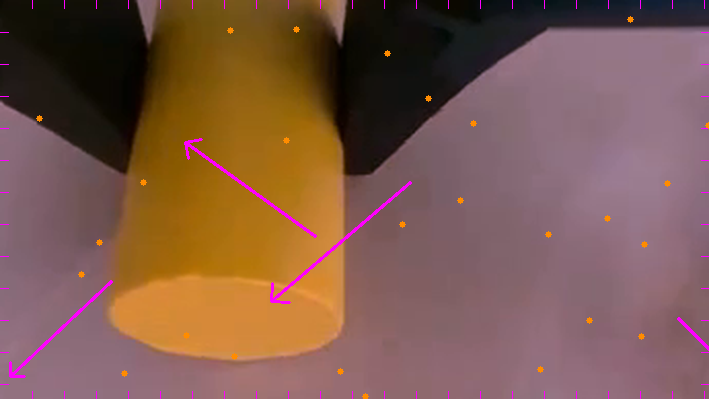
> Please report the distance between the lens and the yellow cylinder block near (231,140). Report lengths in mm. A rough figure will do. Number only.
82
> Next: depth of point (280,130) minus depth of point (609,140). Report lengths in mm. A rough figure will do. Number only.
-20
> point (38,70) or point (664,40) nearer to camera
point (38,70)
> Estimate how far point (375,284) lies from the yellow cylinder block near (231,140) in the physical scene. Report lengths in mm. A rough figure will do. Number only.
31
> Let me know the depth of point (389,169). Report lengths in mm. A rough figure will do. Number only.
108
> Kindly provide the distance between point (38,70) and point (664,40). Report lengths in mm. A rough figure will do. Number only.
95
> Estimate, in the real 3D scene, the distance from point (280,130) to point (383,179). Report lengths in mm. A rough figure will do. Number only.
27
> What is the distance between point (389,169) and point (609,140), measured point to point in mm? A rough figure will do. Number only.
34
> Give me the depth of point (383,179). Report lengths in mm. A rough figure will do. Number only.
107
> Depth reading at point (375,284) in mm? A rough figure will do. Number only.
99
